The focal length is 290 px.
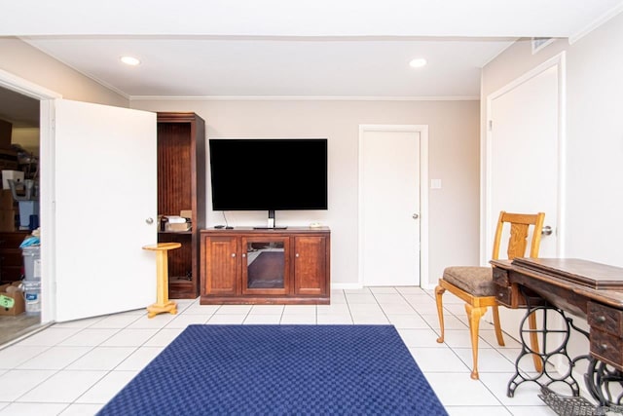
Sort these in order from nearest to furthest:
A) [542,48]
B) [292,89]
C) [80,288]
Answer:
1. [542,48]
2. [80,288]
3. [292,89]

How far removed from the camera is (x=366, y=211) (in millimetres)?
3672

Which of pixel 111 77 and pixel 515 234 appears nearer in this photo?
pixel 515 234

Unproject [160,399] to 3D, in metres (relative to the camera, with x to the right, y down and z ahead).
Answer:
(-0.84, 1.07, 1.60)

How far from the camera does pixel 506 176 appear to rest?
2361mm

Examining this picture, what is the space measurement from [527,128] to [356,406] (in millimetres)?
2243

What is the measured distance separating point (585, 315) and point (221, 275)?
285 centimetres

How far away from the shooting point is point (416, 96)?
3.53 m

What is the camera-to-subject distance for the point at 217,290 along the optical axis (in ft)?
10.1

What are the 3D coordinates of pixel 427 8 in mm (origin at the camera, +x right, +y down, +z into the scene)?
(644, -1104, 1586)

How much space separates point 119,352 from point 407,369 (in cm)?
207

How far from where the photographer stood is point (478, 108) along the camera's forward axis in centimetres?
357

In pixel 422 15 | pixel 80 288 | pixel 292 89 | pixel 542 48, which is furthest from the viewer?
pixel 292 89

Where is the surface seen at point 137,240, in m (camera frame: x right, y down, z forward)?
(-1.74, 0.32, 2.88)

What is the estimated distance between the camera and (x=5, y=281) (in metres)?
3.40

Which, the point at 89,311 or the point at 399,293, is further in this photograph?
the point at 399,293

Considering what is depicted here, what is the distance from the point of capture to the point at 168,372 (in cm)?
185

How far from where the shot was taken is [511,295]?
1635 millimetres

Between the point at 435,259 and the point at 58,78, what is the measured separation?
4.38m

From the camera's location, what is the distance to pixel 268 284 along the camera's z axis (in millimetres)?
3121

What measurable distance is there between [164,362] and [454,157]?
11.9ft

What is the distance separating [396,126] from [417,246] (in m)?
1.55

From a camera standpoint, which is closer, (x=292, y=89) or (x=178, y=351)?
(x=178, y=351)
